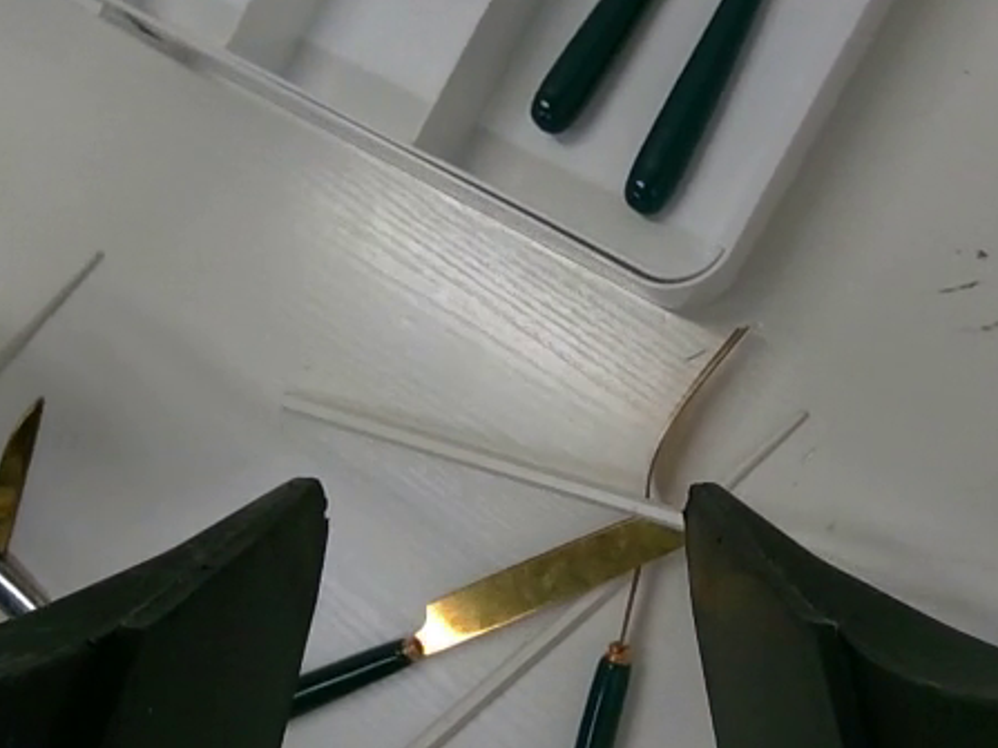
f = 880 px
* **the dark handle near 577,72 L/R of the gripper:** right
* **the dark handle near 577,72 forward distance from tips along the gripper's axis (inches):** 7
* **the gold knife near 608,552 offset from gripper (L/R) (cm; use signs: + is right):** 3
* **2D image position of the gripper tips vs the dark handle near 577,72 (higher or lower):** lower
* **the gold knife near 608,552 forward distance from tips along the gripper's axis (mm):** 59
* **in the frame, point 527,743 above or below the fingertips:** below
